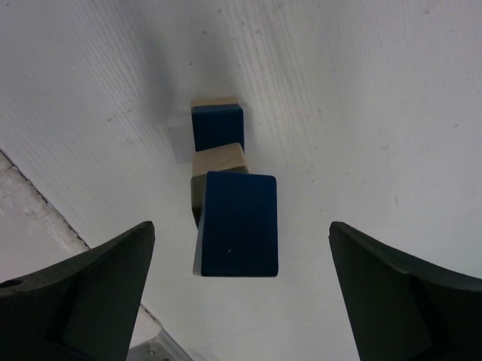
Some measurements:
From the fingertips, the distance to the wood block tower near [235, 218] comes to 3.8 centimetres.
